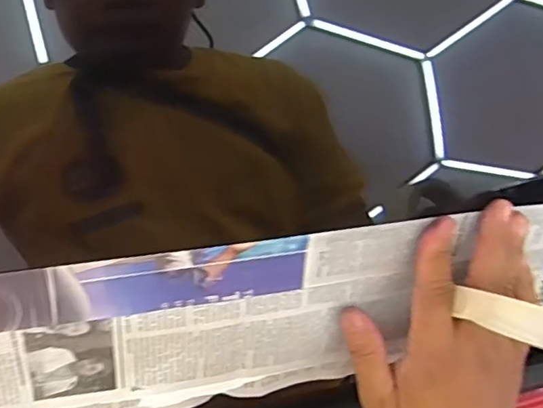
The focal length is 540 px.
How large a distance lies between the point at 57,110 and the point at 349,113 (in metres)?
1.32

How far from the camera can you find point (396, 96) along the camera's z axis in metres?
1.75

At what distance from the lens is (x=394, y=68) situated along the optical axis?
1.72 m

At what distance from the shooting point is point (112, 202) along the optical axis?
52.7cm

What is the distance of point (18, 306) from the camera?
11.62 inches

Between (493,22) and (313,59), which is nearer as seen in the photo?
(313,59)

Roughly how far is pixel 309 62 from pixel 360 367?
1369 mm

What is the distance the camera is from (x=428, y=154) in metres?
1.81

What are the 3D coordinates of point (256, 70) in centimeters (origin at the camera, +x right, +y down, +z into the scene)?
(-2.0, -17.1, 67.2)

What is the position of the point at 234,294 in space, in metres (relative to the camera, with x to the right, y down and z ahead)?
(-0.025, 0.055, 0.343)

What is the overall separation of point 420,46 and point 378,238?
1507 millimetres

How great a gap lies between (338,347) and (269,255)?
0.11 metres

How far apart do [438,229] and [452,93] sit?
72.21 inches

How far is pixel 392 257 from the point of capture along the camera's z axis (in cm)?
37.0

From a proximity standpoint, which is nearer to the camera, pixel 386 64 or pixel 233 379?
pixel 233 379

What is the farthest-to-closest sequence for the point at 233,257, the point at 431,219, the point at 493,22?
the point at 493,22 → the point at 431,219 → the point at 233,257

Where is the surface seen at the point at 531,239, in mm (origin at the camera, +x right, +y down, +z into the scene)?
(174, 21, 412)

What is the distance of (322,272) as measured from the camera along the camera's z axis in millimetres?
359

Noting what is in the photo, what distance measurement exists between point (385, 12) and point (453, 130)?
0.67 meters

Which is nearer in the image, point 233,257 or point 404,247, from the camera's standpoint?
point 233,257

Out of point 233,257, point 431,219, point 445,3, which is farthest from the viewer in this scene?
point 445,3

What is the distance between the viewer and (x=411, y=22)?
1668 mm

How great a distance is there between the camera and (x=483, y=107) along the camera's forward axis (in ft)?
6.60
